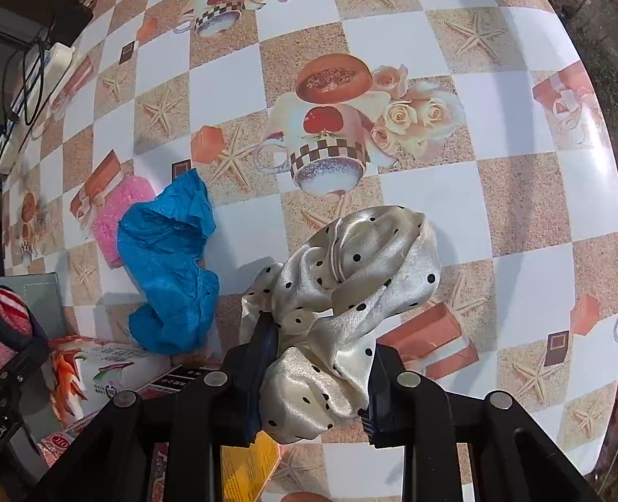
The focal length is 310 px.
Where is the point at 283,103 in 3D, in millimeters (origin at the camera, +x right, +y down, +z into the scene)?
(-18, -104, 199)

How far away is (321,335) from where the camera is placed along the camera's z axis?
8.8 cm

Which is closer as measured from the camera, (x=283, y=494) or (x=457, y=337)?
(x=457, y=337)

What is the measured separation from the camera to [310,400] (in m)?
0.082

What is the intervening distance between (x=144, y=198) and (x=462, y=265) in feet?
0.762

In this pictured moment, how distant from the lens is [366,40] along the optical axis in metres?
0.181

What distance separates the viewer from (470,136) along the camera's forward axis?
0.560 feet

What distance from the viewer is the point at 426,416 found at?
6.2 cm

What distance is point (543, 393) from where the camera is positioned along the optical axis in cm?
16.2

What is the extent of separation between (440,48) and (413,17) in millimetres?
35

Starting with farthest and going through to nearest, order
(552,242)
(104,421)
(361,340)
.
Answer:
(552,242)
(361,340)
(104,421)

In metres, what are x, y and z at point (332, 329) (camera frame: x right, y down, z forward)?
(0.007, 0.023, 0.088)

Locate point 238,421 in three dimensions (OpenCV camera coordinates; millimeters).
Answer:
(-18, 43, 67)

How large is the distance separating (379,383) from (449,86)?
190 mm

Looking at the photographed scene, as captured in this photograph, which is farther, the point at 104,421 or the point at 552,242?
the point at 552,242

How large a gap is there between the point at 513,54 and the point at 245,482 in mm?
337

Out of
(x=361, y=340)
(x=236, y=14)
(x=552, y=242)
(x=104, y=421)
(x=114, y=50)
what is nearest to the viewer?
(x=104, y=421)

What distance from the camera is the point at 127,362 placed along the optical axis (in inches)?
7.50

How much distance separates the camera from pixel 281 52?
0.196 metres

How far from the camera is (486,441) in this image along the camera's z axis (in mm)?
54

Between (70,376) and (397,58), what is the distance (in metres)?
0.362

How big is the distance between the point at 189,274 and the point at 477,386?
0.715 ft

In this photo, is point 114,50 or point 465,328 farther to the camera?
point 114,50
